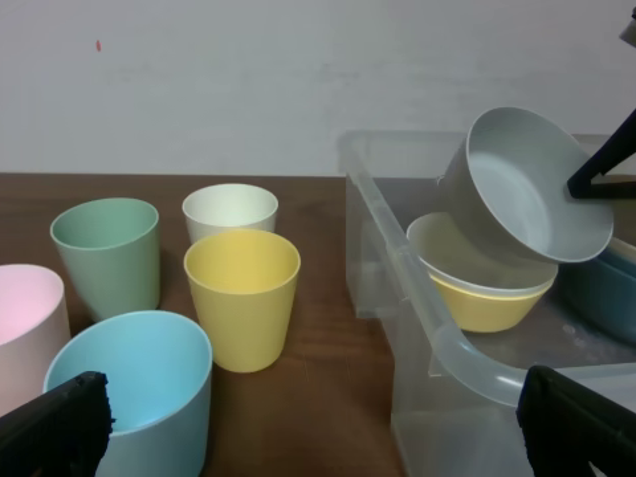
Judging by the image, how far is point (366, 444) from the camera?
10.53 inches

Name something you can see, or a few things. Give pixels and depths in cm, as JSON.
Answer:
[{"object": "cream-and-yellow bowl", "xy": [482, 294], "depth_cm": 28.6}]

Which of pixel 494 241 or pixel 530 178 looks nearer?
pixel 494 241

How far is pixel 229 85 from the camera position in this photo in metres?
0.542

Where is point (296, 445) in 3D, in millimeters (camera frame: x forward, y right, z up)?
(263, -14, -128)

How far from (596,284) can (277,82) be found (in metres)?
0.412

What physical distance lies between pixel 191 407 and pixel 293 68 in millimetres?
449

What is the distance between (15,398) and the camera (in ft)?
0.769

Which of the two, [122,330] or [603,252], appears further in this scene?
[603,252]

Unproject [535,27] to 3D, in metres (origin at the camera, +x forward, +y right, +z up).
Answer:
(0.536, 0.270, 0.262)

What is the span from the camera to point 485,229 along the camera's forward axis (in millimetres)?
277

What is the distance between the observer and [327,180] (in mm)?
609

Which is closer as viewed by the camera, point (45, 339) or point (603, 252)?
point (45, 339)

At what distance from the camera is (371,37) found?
52.6cm

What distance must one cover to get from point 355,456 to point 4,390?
202 mm

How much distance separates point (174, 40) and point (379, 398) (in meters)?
0.460

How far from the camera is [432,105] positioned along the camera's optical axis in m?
0.577

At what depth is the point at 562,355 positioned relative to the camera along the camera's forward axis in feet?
1.122
